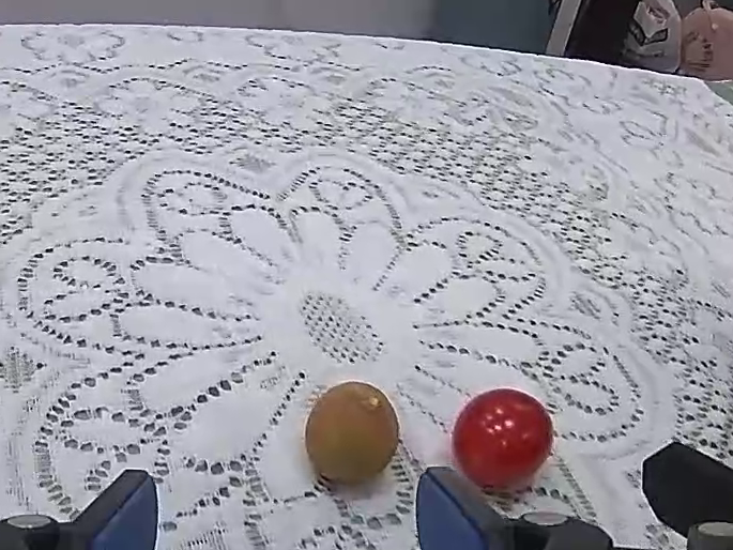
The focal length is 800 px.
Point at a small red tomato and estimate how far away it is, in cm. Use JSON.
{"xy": [504, 433], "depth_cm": 22.1}
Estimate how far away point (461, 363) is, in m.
0.277
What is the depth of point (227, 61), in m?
0.448
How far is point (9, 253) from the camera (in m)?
0.282
